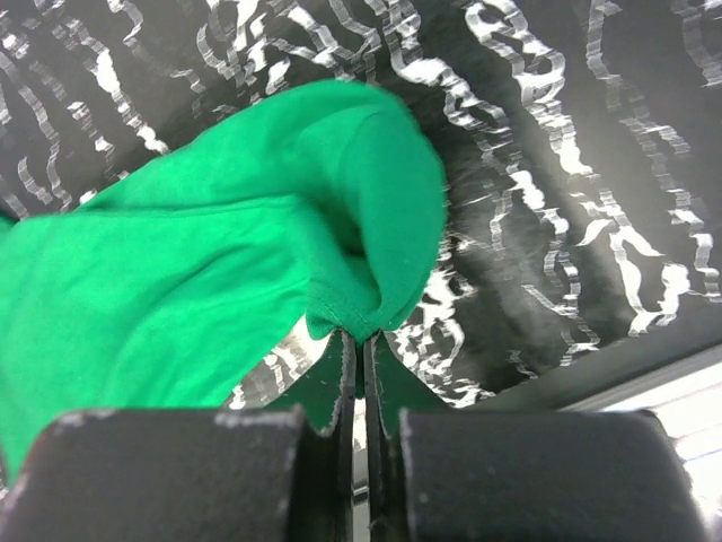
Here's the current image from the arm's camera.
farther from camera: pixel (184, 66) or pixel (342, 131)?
pixel (184, 66)
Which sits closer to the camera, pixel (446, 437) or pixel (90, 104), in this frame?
pixel (446, 437)
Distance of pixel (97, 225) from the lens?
roughly 0.330 meters
